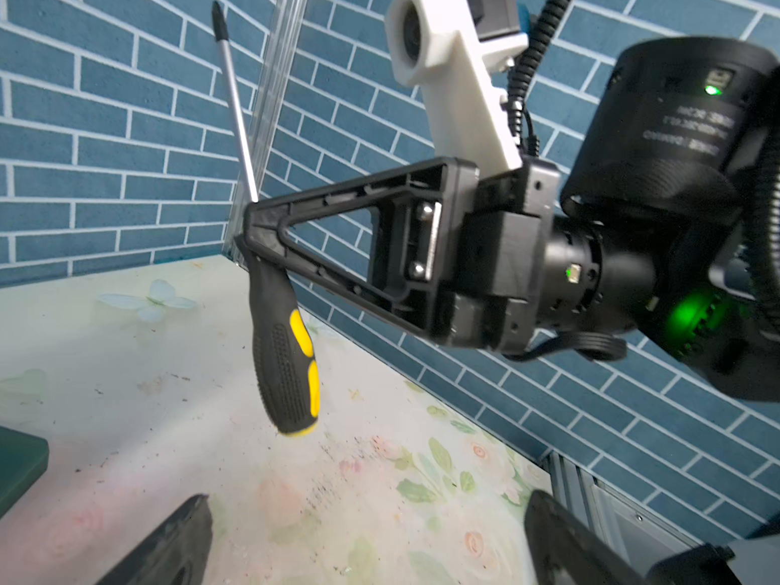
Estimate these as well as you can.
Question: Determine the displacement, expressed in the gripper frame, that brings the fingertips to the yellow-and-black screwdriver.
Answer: Left by 30 mm, up by 13 mm and forward by 34 mm.

